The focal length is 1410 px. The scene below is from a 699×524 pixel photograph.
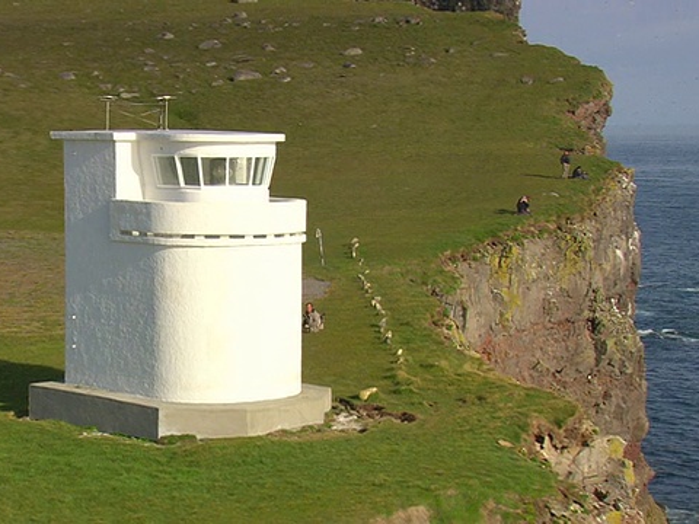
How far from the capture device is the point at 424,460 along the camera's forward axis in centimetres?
2895

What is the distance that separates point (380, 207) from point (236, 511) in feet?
148

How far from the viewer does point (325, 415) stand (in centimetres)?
3238

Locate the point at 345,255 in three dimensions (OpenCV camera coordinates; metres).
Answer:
(-0.14, -0.26, 55.75)

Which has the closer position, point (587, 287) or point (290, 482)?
point (290, 482)

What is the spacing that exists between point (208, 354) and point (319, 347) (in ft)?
32.1

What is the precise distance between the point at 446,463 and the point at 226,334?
5602mm

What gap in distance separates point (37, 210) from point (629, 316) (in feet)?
97.4

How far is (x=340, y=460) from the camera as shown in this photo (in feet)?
94.8

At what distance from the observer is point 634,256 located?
6657 cm

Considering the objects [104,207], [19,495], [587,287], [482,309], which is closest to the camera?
[19,495]

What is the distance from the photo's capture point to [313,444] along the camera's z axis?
30.0m

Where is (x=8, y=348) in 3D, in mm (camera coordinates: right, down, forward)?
(-9870, 2504, 40854)

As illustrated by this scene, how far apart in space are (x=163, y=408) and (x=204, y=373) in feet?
3.83

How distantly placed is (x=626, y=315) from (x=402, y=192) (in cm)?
1585

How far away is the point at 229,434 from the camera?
3031 cm

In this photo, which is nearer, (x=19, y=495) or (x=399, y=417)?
(x=19, y=495)

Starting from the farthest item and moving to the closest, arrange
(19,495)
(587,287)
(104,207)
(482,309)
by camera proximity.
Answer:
(587,287) > (482,309) > (104,207) > (19,495)

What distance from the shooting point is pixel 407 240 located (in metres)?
57.3

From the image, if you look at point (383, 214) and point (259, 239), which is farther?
point (383, 214)

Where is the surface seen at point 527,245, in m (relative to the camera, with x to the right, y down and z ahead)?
(6.91, -0.65, 54.69)

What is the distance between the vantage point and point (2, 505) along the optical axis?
2626 cm

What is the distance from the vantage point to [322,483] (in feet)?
89.9
